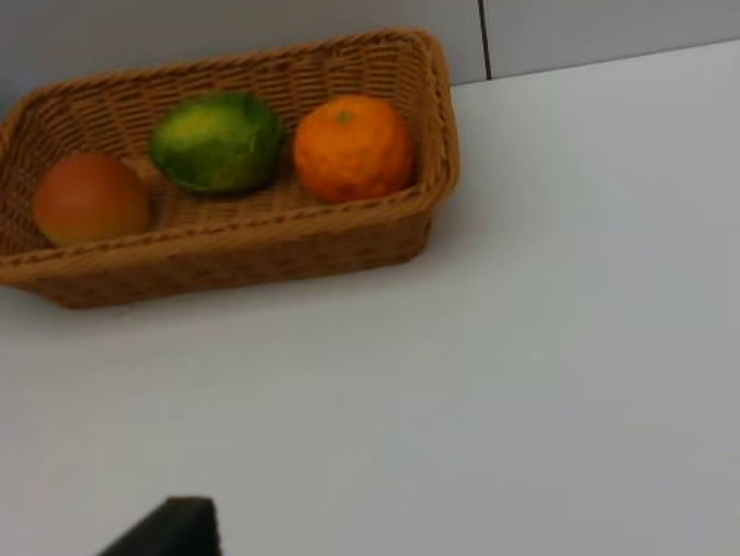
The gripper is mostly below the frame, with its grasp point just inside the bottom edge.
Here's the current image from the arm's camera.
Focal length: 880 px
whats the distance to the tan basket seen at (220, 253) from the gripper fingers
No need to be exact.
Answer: 43 centimeters
